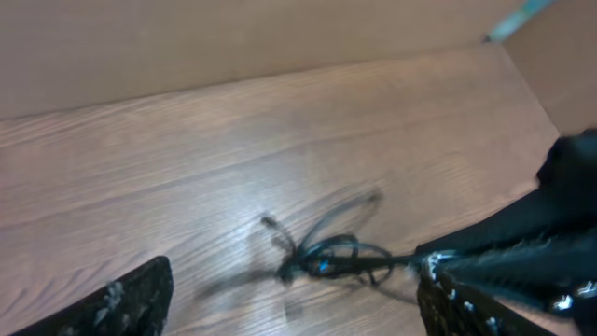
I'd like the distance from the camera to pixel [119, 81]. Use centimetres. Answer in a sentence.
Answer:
Relative to the camera, pixel [119, 81] sits at a depth of 48.0 cm.
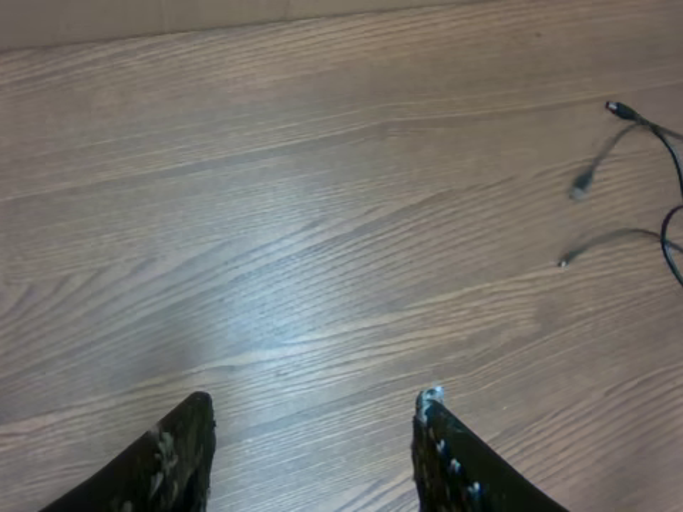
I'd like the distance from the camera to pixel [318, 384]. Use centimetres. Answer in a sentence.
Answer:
Relative to the camera, pixel [318, 384] sits at a depth of 48.7 cm.
